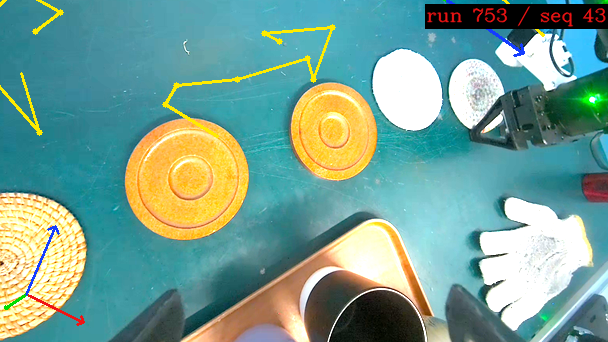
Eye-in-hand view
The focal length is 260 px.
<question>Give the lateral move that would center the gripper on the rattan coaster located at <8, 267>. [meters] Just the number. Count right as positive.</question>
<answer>-0.243</answer>
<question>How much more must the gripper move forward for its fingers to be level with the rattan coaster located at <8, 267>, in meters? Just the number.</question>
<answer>0.089</answer>
